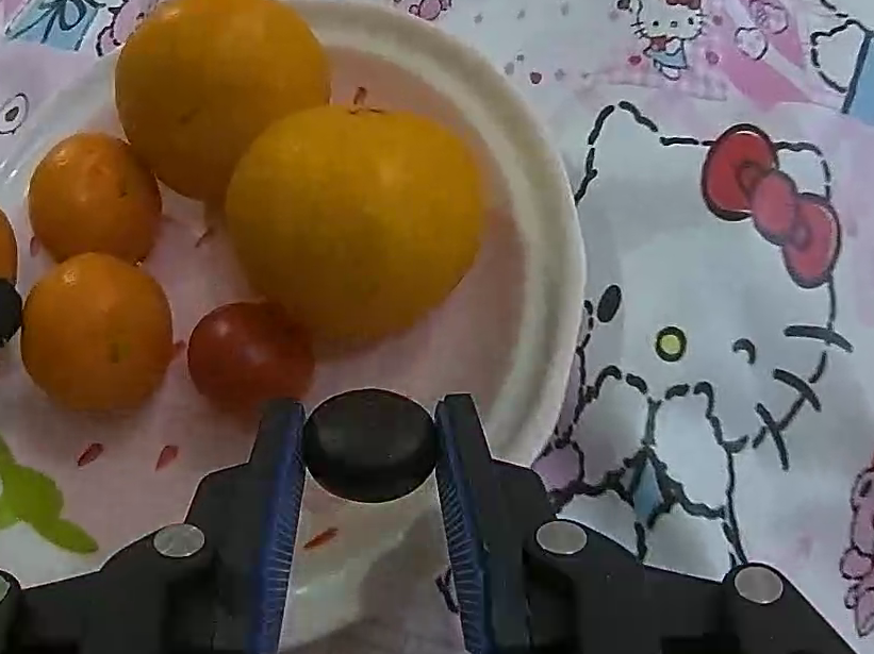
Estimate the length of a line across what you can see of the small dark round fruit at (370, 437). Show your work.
Actual span: about 2.2 cm
Opposite edges: (370, 388), (370, 504)
Span in pixels = 504 - 388 = 116 px
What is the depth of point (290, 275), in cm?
14.4
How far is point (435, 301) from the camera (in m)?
0.149
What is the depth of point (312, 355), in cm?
16.2
